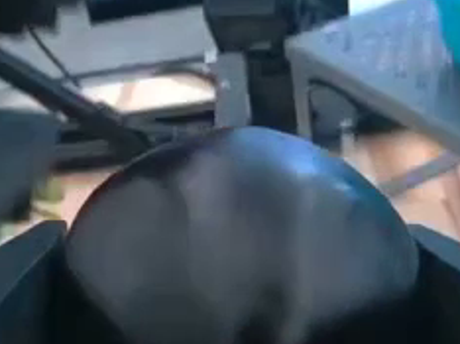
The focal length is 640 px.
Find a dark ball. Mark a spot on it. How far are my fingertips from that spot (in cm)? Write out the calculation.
Where the fingertips would meet: pixel (243, 247), depth ≈ 10.9 cm
Dark ball: pixel (236, 309), depth ≈ 8.0 cm
Ahead = object depth - fingertip depth = 8.0 - 10.9 = -2.9 cm
Right of the fingertips ≈ -0.4 cm
Down from the fingertips ≈ 0.3 cm
Total distance = sqrt(ahead^2 + right^2 + down^2) = sqrt((-2.9)^2 + (-0.4)^2 + 0.3^2) = 2.9 cm
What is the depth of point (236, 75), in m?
0.662
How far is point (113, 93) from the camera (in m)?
0.732
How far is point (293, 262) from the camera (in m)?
0.082
